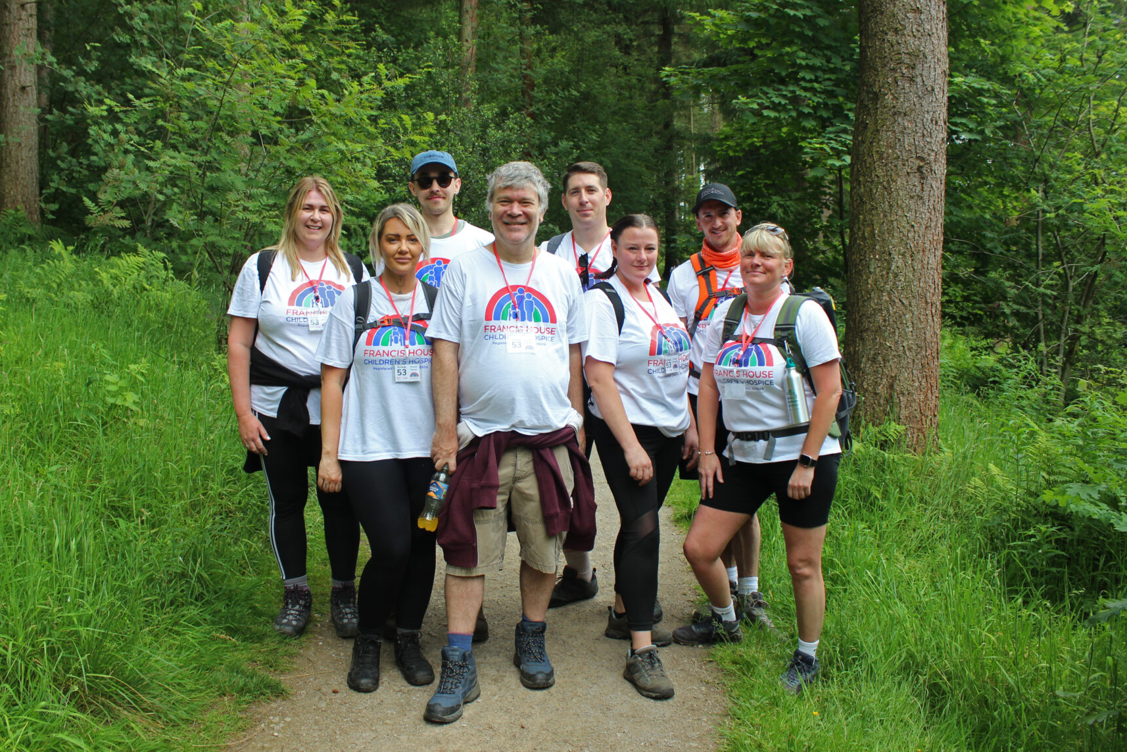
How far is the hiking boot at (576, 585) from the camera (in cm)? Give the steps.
Opposite edges: (553, 589), (598, 589)
Physical size ≈ 24.6 cm
Size in the image = 598 - 553 = 45 px
Focal length ≈ 810 px
Distance = focal length × physical size / size in the image = 810 × 24.6 / 45 = 442.8 cm
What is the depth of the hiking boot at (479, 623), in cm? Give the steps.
Opposite edges: (482, 603), (481, 643)
Physical size ≈ 19.0 cm
Size in the image = √((482 - 481)² + (643 - 603)²) = 40 px
Distance = focal length × physical size / size in the image = 810 × 19.0 / 40 = 384.8 cm
